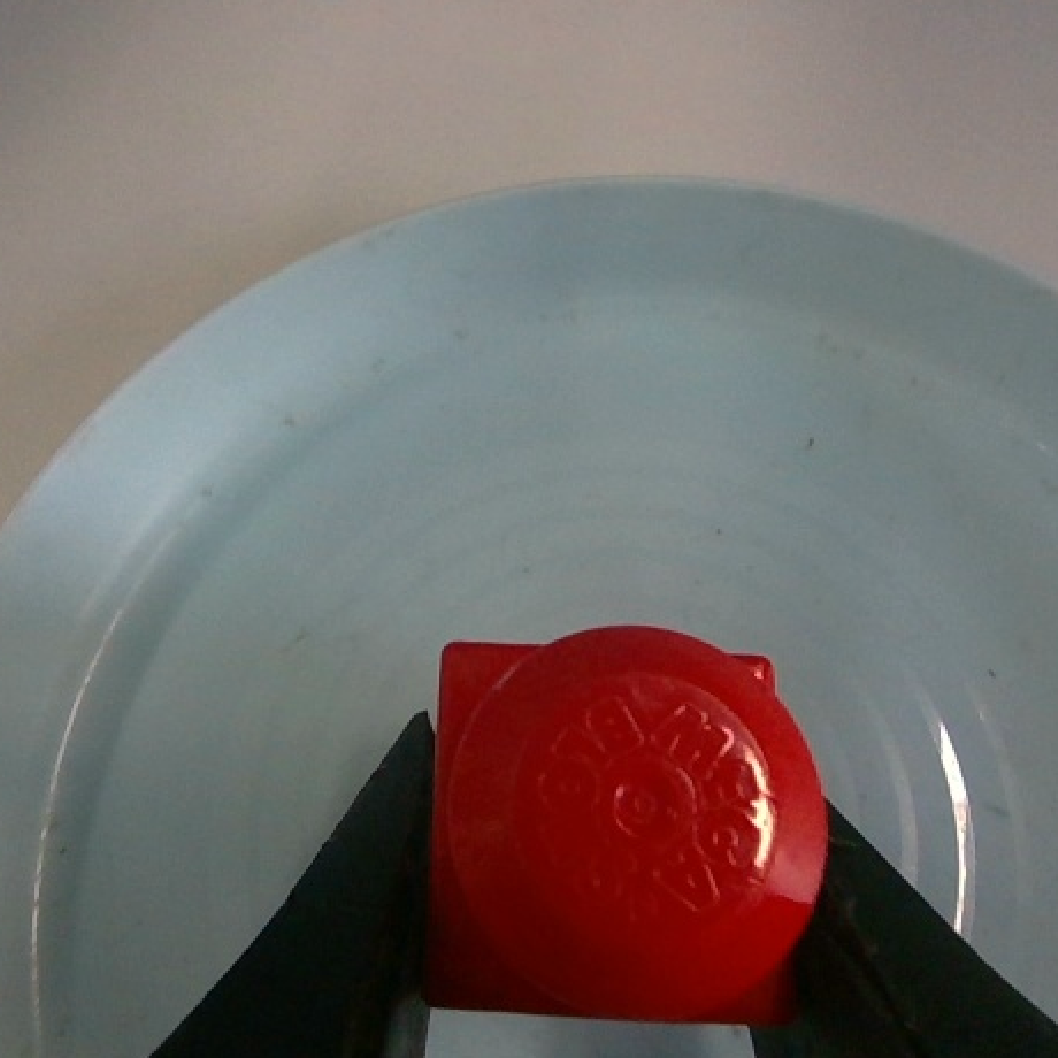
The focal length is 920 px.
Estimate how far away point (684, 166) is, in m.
0.175
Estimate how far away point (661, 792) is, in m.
0.069
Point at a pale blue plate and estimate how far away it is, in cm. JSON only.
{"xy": [208, 566], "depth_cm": 14.3}
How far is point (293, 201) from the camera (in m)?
0.180
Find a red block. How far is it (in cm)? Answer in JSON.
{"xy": [631, 831], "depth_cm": 6.7}
